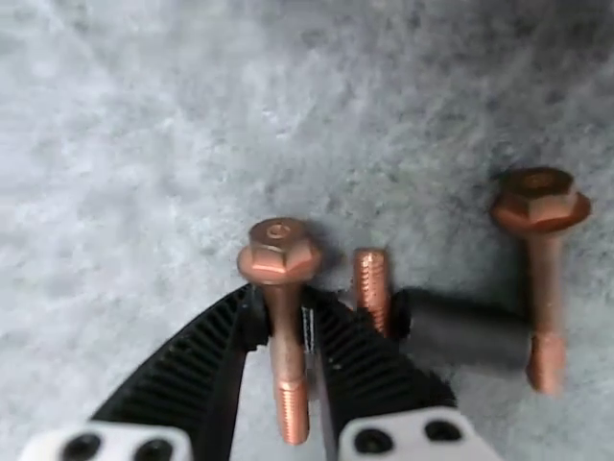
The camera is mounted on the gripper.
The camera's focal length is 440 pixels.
The black sleeve at (456,330) sits 4.4 inches from the camera.
The point at (47,213) is at a depth of 4.4 inches.
The copper bolt at (279,257) lies at roughly 3.9 inches from the camera.
